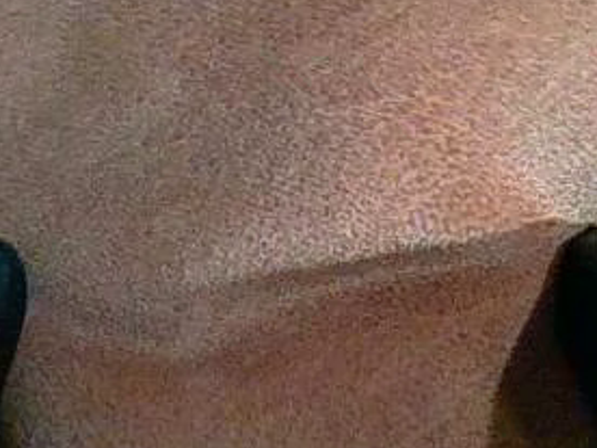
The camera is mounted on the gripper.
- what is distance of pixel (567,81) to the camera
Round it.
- 0.10 meters.
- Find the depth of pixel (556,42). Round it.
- 0.10 meters.
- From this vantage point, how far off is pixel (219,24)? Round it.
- 0.10 meters.
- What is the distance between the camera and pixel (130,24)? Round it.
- 0.10 meters.
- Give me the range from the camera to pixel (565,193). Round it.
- 0.10 meters.
